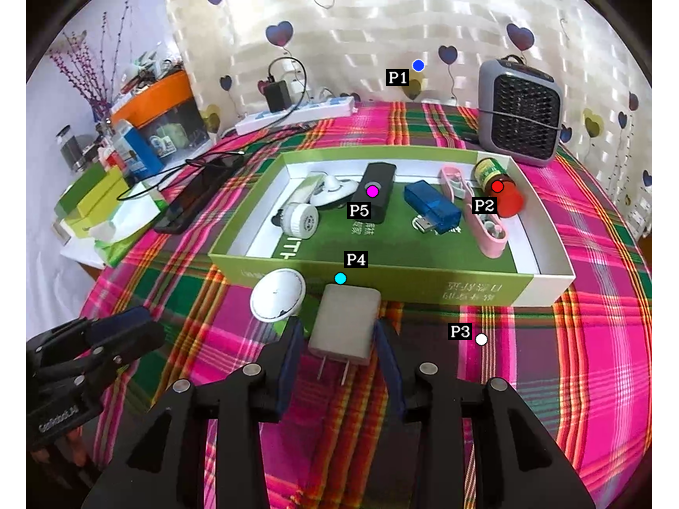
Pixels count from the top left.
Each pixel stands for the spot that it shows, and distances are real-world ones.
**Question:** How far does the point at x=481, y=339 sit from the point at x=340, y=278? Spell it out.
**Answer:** ninety-two millimetres

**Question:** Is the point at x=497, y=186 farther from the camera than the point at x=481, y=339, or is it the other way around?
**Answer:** the point at x=497, y=186

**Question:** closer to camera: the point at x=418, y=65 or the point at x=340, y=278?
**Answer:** the point at x=340, y=278

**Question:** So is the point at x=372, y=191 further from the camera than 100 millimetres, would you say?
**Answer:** yes

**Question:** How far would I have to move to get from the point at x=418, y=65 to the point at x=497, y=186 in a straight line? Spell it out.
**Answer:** three hundred eighty-four millimetres

